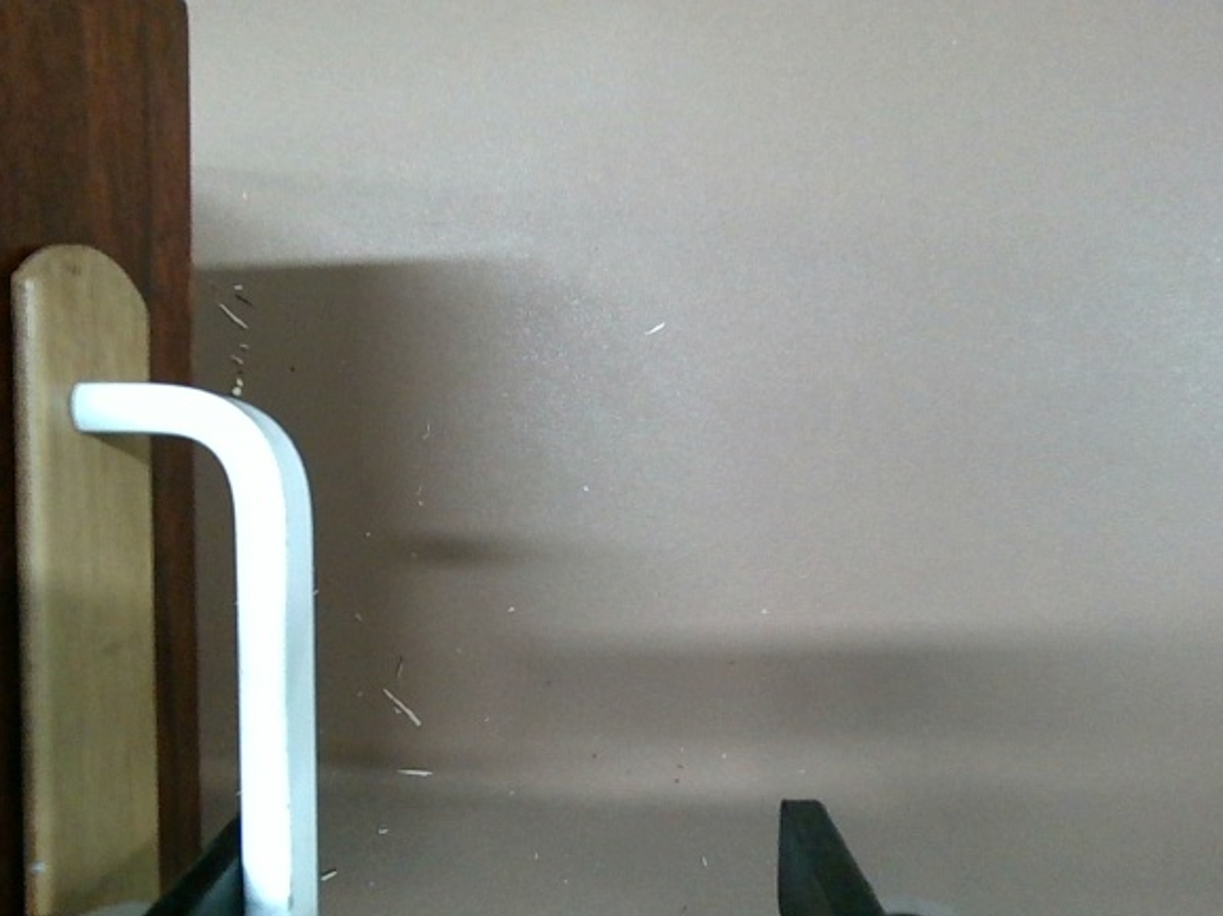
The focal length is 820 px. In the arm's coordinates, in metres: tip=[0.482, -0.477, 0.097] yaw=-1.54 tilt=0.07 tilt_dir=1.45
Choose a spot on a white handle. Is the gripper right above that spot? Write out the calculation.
White handle: pixel (267, 485)
Where the gripper would land: (587, 680)
Gap right in the picture: about -0.035 m
Gap up in the picture: about 0.071 m
Picture right, in the arm's axes = (cos(yaw), sin(yaw)) = (cos(-1.54), sin(-1.54)) = (0.031, -1.000)
Picture up, in the arm's axes = (-sin(yaw), cos(yaw)) = (1.000, 0.031)
Move = gap right * picture right + gap up * picture up = -0.035 * (0.031, -1.000) + 0.071 * (1.000, 0.031) = (0.070, 0.037) m
Target = tip + move = (0.482, -0.477) + (0.070, 0.037) = (0.552, -0.440) m
Length of the move = sqrt(0.070^2 + 0.037^2) = 0.079 m
Lined up (within 0.02 m)? 0.079 >= 0.02, so no
